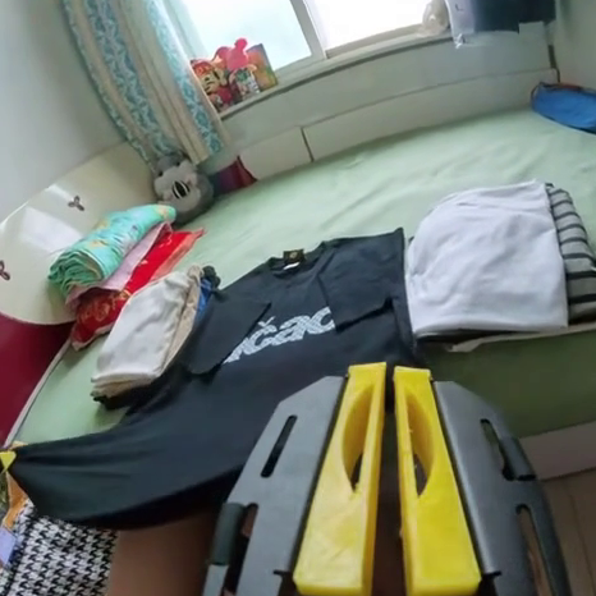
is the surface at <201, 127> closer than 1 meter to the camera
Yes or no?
No.
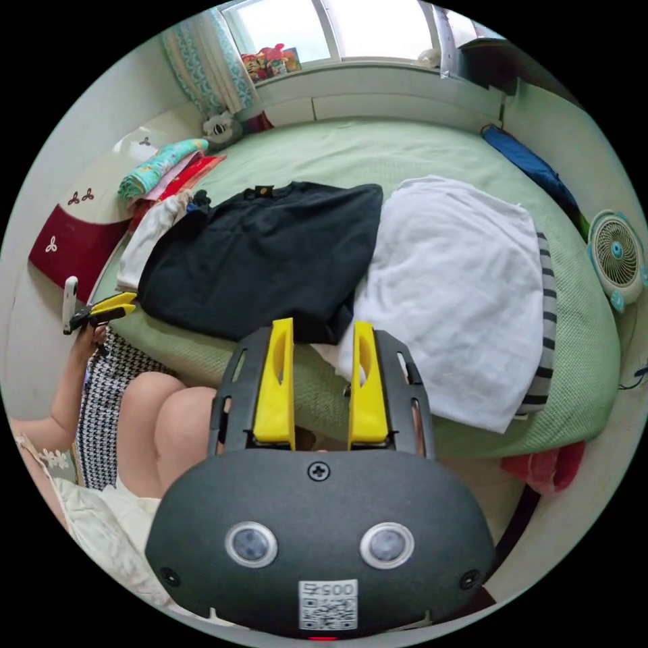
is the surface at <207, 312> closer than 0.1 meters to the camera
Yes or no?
No.
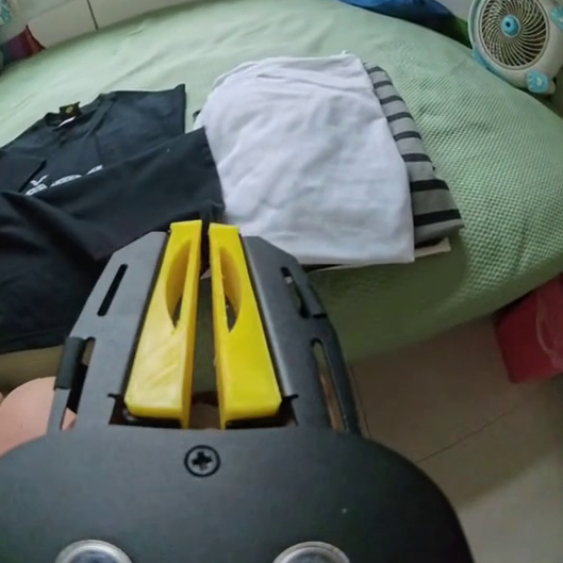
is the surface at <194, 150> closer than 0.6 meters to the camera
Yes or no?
Yes.
